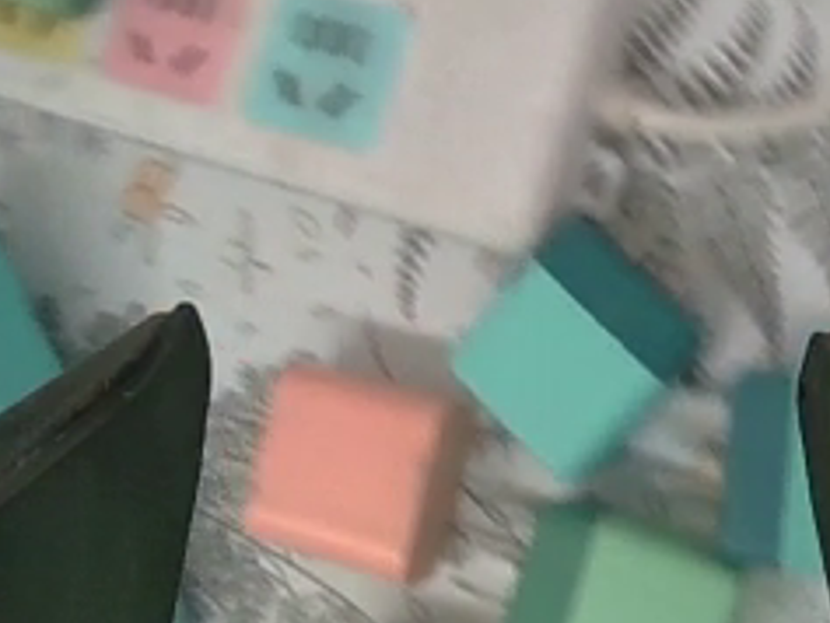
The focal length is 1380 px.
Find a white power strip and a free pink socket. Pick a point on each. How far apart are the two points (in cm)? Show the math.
White power strip: pixel (397, 43), depth: about 31.6 cm
Free pink socket: pixel (358, 460), depth: about 30.7 cm
Gap in the image plane: about 9.4 cm
Depth gap = 31.6 - 30.7 = 0.9 cm
Straight-line distance = sqrt(gap in the image plane^2 + depth gap^2) = sqrt(9.4^2 + 0.9^2) = 9.4 cm
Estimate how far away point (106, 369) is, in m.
0.125
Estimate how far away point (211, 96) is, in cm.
32.8
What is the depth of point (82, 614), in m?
0.108
